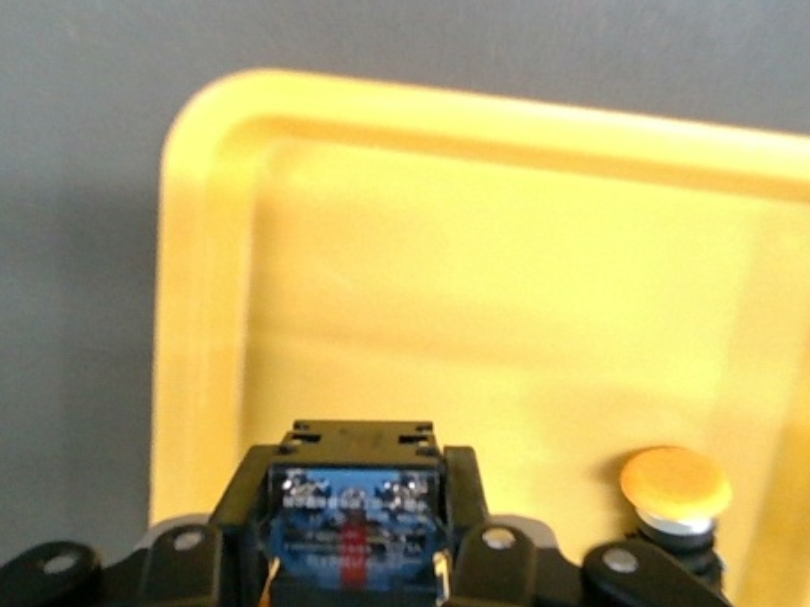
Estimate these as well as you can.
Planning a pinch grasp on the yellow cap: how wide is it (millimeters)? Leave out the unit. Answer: 38
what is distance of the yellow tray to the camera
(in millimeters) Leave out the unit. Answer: 263
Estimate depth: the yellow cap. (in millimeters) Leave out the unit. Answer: 253
